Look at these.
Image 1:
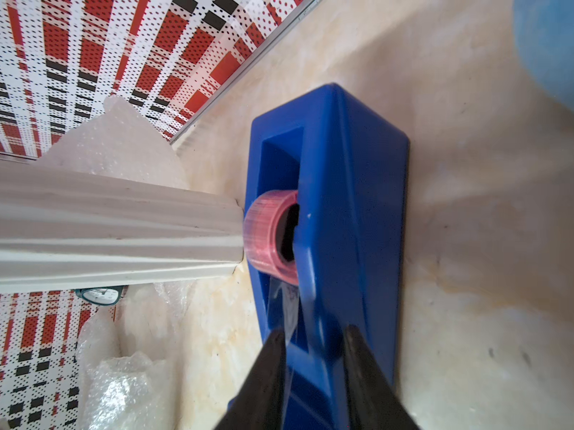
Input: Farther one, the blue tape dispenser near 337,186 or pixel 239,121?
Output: pixel 239,121
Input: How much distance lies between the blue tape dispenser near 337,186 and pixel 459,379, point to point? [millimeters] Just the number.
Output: 98
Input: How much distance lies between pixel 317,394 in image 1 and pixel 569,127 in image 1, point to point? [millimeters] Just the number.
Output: 138
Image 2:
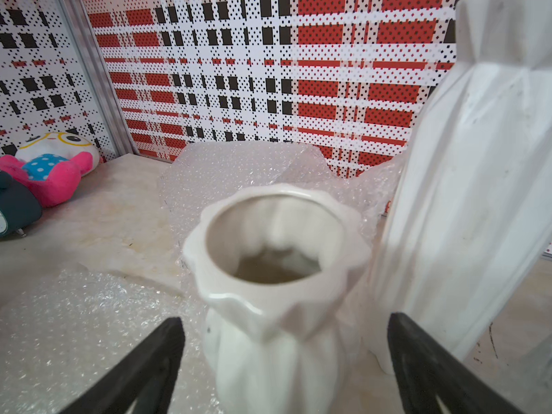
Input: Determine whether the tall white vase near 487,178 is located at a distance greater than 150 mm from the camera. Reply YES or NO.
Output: NO
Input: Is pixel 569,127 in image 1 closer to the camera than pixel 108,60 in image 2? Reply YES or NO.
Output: YES
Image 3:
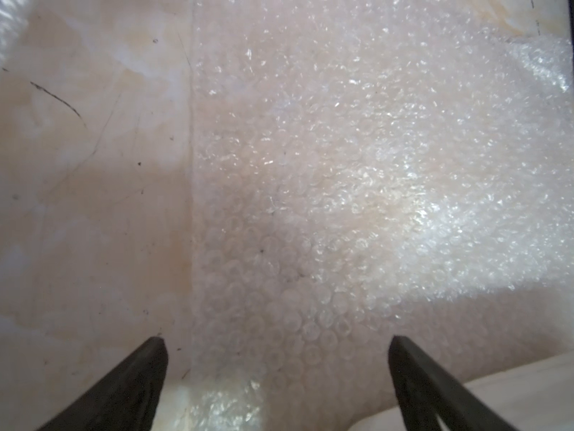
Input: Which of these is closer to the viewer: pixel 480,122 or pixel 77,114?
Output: pixel 77,114
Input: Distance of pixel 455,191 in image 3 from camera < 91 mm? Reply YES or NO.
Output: NO
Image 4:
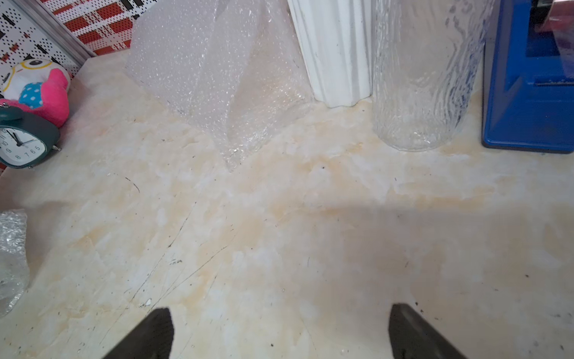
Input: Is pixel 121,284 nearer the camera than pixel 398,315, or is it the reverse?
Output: pixel 398,315
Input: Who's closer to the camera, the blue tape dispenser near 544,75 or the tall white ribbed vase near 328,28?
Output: blue tape dispenser
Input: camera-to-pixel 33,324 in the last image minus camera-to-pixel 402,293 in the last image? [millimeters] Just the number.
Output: 86
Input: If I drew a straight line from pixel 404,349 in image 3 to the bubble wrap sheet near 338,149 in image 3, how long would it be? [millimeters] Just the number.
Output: 98
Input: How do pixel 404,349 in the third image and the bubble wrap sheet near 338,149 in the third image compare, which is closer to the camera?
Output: pixel 404,349 in the third image
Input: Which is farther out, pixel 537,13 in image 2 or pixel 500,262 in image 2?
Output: pixel 500,262 in image 2
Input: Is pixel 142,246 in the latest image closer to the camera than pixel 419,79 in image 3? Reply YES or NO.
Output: NO
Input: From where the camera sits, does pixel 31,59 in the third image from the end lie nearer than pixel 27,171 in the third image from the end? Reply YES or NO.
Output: NO
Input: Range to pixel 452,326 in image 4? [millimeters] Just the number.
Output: 188
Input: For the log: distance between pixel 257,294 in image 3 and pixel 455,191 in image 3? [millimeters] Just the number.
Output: 145
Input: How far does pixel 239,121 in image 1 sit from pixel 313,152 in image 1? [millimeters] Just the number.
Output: 229
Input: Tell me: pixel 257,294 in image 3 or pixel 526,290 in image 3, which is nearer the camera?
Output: pixel 257,294 in image 3
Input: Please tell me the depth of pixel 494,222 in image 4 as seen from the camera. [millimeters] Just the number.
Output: 214
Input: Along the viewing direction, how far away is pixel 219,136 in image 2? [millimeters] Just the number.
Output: 516
